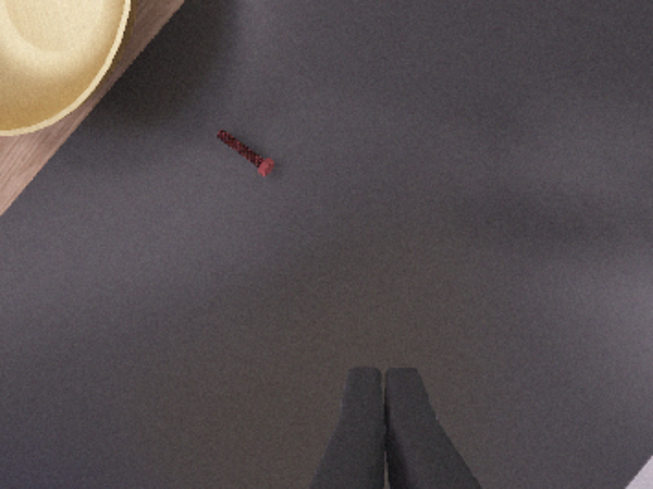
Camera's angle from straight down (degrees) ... 20
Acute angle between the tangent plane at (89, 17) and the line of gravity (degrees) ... 90
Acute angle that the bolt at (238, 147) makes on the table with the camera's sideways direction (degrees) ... 34
